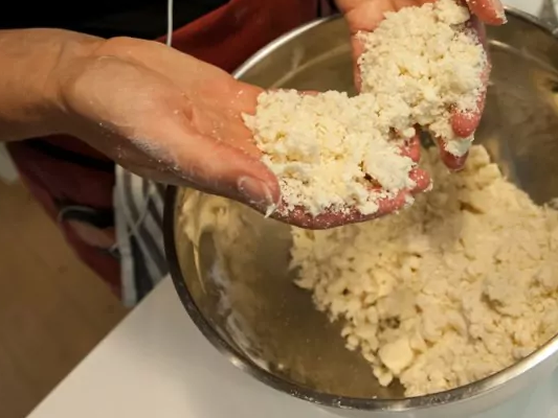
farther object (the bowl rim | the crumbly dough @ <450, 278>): The crumbly dough.
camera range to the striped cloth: 32.6 inches.
